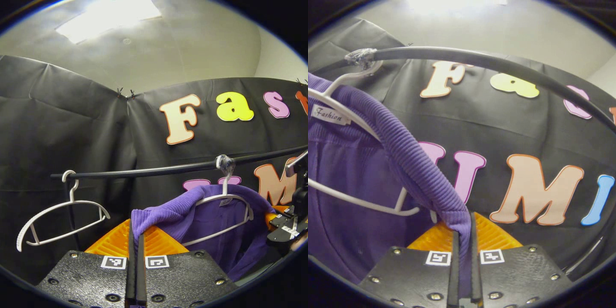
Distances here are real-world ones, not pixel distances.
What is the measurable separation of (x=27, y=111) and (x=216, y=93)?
95.6cm

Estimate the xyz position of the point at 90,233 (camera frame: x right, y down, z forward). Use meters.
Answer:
(-0.260, 0.394, 0.448)

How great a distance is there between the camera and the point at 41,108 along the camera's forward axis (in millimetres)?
372

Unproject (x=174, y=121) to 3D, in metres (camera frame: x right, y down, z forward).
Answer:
(0.119, -0.215, 0.771)

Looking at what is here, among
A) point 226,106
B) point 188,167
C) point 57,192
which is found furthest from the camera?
point 226,106

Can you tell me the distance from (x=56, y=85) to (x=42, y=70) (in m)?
0.137

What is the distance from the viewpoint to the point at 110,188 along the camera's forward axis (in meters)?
0.616

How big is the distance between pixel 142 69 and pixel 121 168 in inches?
51.94

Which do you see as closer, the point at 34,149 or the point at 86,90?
the point at 34,149

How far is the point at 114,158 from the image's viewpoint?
69.1 cm

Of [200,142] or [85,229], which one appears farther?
[200,142]

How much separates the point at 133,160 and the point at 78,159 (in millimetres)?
367

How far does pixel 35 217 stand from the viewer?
0.151 metres

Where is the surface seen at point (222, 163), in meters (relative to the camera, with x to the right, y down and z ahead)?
(0.133, 0.021, 0.240)

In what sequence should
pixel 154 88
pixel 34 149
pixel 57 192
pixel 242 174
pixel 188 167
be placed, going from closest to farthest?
pixel 188 167
pixel 34 149
pixel 57 192
pixel 242 174
pixel 154 88

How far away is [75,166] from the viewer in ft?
1.569

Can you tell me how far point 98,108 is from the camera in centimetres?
66.9

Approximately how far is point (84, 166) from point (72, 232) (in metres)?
0.330

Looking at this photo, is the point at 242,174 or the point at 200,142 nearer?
the point at 242,174

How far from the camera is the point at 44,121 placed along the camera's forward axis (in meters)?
0.382

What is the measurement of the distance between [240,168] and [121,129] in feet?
2.327

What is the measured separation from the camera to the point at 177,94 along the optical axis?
0.808m

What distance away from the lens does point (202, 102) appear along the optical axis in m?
0.725
